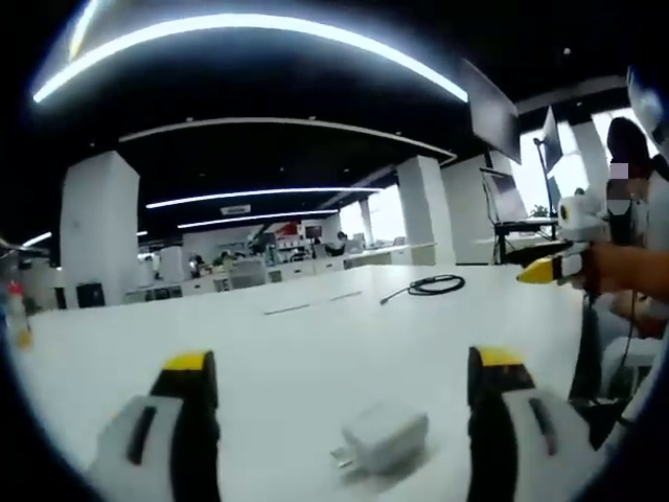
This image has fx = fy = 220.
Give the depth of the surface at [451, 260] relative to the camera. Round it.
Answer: Its depth is about 4.4 m.
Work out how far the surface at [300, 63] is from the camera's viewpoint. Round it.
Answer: It's about 1.7 m away.
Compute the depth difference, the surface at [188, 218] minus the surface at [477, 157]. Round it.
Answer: 0.9 m more distance.
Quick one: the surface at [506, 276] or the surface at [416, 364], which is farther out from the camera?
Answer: Probably the surface at [506, 276].
